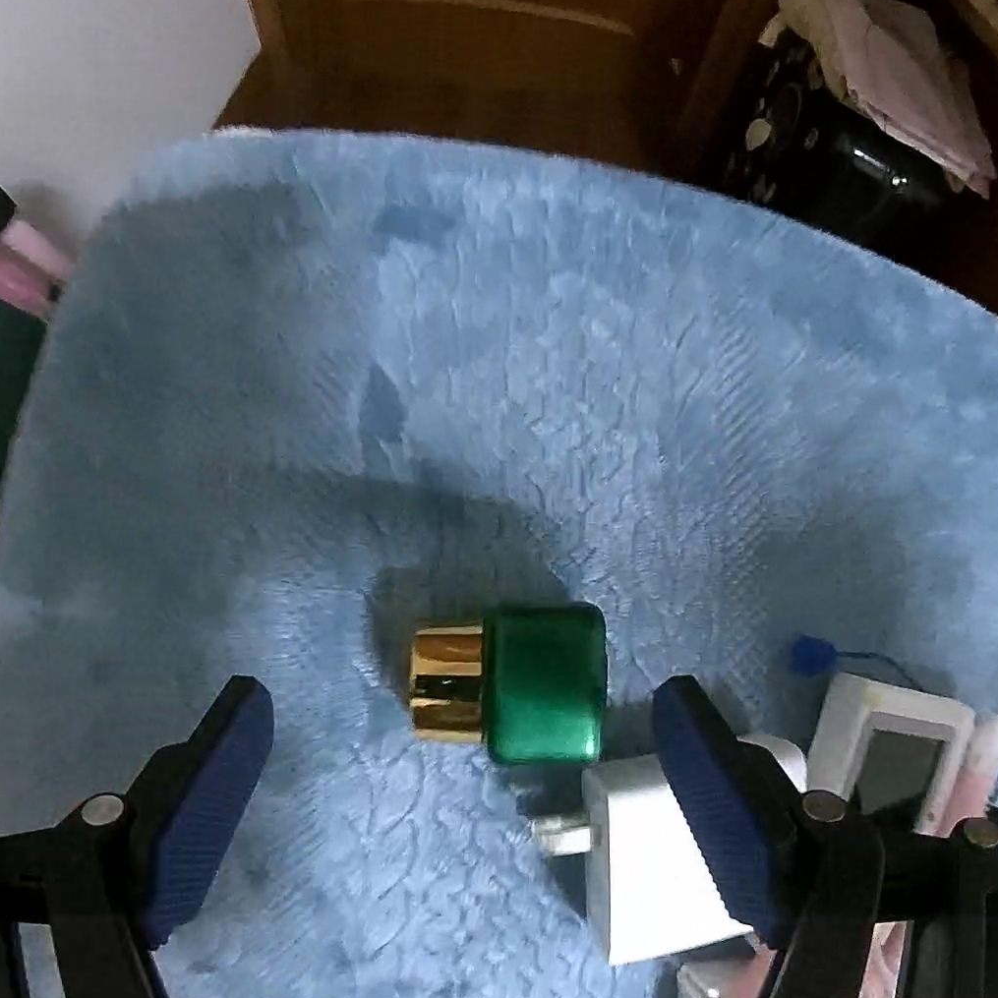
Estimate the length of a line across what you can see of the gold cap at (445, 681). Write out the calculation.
Actual size ≈ 2.6 cm
Edges: (445, 740), (446, 626)
Size in the image = √((446 − 445)² + (740 − 626)²) = 114 px
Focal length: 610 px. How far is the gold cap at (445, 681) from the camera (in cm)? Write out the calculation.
Distance = focal length × actual size / size in the image = 610 × 2.6 / 114 = 13.9 cm
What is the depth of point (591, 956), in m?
0.143
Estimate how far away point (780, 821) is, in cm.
6.9
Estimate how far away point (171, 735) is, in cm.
14.9
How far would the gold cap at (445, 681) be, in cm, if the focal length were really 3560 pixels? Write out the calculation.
Distance = focal length × actual size / size in the image = 3560 × 2.6 / 114 = 81.2 cm
